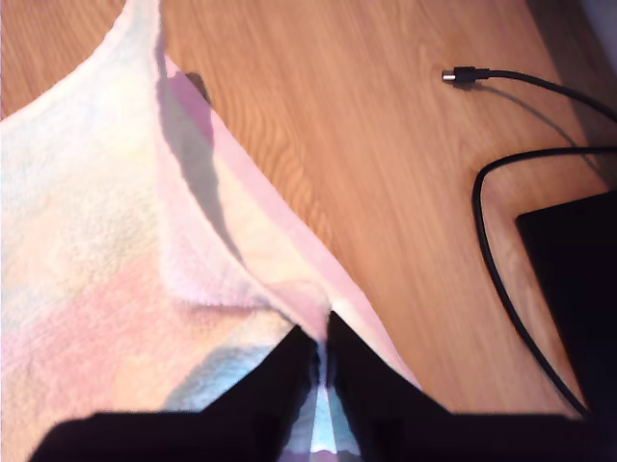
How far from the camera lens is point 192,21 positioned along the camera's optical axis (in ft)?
0.74

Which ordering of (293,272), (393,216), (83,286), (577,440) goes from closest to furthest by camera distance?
(577,440), (83,286), (293,272), (393,216)

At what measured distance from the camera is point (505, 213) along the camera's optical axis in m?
0.26

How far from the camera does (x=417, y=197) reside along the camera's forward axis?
24.1 cm

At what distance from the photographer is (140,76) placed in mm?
196

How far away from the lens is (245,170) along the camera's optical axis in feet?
0.69

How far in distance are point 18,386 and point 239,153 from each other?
5.09 inches

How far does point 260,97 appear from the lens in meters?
0.23

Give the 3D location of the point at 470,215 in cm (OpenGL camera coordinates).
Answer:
(8.9, 1.0, -24.9)

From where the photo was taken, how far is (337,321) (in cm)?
12.0

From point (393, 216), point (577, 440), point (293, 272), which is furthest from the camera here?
point (393, 216)

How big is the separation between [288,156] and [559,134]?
0.19 m

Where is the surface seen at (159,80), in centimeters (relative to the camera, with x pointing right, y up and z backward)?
(-7.0, 6.9, -19.8)

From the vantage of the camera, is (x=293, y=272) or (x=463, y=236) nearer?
(x=293, y=272)

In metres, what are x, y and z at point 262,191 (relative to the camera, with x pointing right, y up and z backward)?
(-0.025, 0.020, -0.210)

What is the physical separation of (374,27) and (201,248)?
17.6cm

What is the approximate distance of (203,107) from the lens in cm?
21.1

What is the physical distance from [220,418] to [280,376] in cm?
3.4

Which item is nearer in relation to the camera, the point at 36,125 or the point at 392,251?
the point at 36,125

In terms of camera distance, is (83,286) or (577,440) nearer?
(577,440)

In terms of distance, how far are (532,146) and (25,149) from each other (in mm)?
276

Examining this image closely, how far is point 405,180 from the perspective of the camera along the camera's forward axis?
0.793 feet

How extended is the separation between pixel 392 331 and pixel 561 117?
0.20 metres
